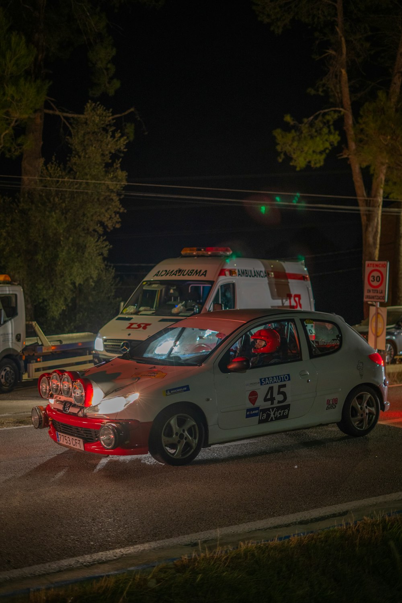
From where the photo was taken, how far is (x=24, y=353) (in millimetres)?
14156

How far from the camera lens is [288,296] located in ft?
53.7

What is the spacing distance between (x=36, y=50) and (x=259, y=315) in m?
16.8

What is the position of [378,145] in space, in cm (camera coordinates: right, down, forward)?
(611, -538, 2397)

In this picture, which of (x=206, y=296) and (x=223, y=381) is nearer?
(x=223, y=381)

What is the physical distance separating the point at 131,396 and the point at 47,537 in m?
2.03

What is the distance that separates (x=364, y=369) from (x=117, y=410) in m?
3.33

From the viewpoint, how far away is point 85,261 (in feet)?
82.6

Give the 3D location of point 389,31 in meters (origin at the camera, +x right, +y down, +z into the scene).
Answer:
(7.00, -10.03, 25.75)

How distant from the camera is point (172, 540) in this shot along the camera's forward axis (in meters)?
5.14

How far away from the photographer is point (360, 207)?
26.1m

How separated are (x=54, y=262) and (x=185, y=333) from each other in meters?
17.1

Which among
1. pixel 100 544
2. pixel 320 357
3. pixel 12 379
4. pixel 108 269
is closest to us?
pixel 100 544

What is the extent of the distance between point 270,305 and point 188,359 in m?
7.97

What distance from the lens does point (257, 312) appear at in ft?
27.2

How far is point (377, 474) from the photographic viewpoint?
701cm

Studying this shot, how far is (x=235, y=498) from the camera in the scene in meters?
6.25

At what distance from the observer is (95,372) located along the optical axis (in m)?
7.79

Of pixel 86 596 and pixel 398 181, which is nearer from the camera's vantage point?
pixel 86 596

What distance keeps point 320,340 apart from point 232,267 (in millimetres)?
6298

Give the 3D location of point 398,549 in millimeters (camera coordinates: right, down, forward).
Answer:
(1319, 1658, 4637)

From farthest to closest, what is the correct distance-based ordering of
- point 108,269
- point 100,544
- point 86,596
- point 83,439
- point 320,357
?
point 108,269 > point 320,357 > point 83,439 > point 100,544 > point 86,596

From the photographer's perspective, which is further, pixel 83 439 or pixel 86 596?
pixel 83 439
